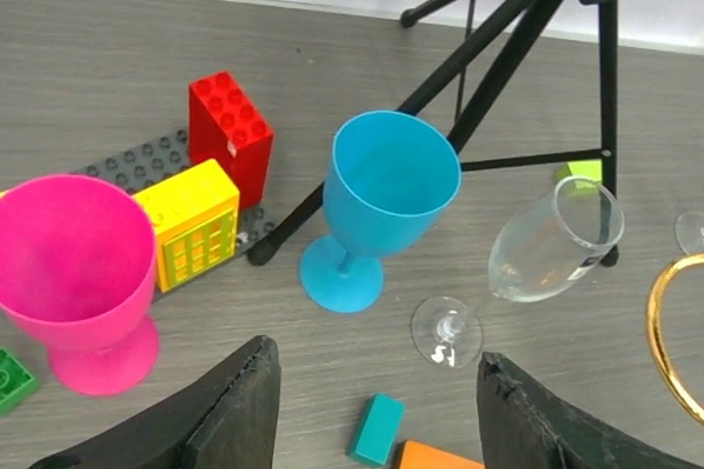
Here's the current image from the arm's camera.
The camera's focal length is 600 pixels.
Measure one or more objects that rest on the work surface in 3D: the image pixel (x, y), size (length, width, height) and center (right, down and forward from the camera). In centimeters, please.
- blue plastic goblet: [391, 174], [8.6, 8.5, 16.5], [1.2, -0.7, 45.5] cm

